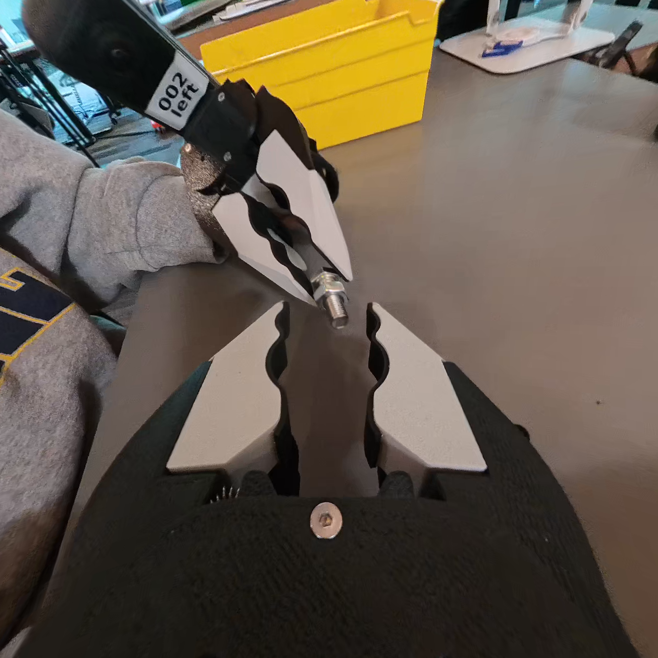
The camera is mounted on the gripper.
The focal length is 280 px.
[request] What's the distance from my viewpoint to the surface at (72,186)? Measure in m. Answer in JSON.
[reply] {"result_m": 0.266}
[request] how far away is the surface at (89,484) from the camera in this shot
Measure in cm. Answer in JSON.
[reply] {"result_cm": 16.9}
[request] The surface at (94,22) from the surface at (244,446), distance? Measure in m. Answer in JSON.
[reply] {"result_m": 0.189}
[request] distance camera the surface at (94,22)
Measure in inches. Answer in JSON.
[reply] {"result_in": 4.7}
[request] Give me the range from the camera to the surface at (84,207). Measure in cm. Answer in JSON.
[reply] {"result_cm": 26.5}
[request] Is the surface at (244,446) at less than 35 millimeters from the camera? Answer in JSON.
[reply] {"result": false}
